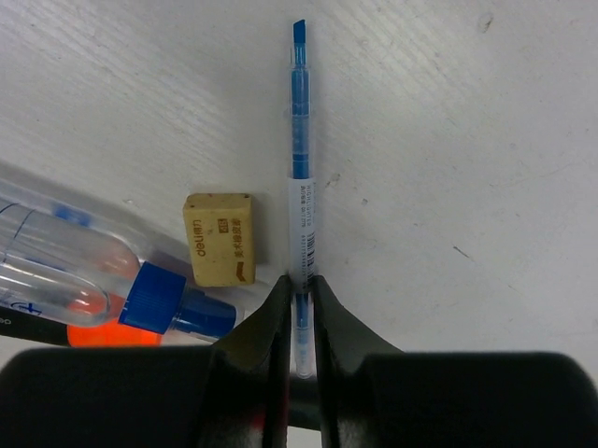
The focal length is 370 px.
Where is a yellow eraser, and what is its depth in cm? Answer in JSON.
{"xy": [219, 226], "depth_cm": 12.1}
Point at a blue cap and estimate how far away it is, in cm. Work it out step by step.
Pixel: (156, 289)
Edge pixels: (142, 328), (165, 269)
Apparent span = √((165 - 142)² + (328 - 269)²) = 63 px
Real span ≈ 2.1 cm
Depth = focal length × real span / apparent span = 370 × 2.1 / 63 = 12.3 cm
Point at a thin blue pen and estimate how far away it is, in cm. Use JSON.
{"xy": [302, 184], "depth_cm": 12.0}
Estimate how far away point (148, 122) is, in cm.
11.4
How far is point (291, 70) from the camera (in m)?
0.108
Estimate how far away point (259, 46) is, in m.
0.105
